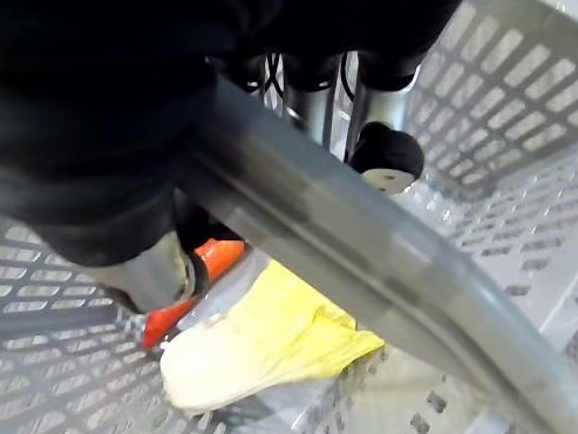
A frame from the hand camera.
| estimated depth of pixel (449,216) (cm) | 37 |
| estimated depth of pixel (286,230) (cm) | 9 |
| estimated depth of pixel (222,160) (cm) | 8 |
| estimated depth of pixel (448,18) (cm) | 8 |
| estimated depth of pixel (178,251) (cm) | 9 |
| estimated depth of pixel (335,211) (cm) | 8 |
